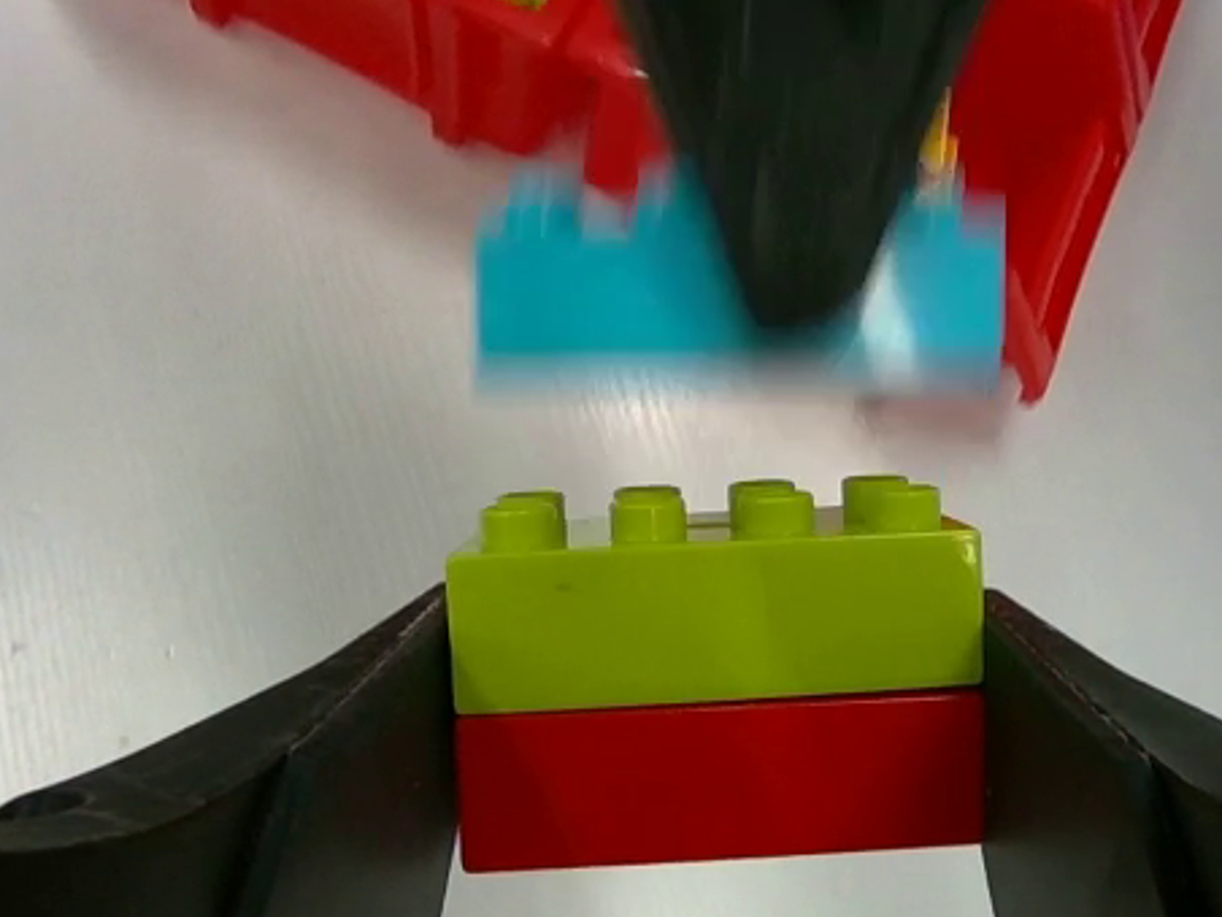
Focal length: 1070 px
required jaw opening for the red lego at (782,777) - 1.9 cm
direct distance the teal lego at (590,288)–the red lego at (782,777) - 6.5 cm
